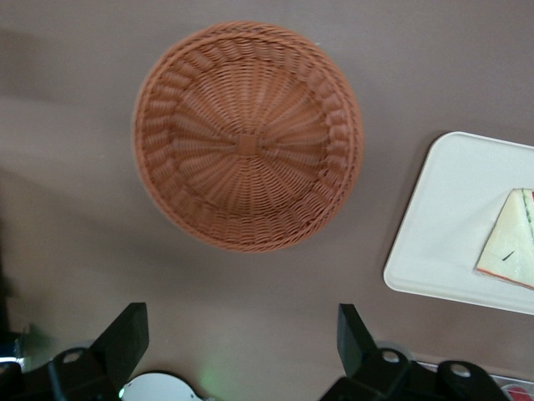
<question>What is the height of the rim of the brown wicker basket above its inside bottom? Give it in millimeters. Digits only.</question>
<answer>46</answer>
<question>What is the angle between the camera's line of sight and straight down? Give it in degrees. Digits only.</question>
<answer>21</answer>
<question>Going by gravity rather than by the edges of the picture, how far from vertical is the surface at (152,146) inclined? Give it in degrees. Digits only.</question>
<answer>29</answer>
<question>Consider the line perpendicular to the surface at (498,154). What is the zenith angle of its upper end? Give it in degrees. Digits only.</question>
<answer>0</answer>
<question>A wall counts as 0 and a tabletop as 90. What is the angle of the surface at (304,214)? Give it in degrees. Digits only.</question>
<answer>37</answer>
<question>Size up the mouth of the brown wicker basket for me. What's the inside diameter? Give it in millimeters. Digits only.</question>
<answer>272</answer>
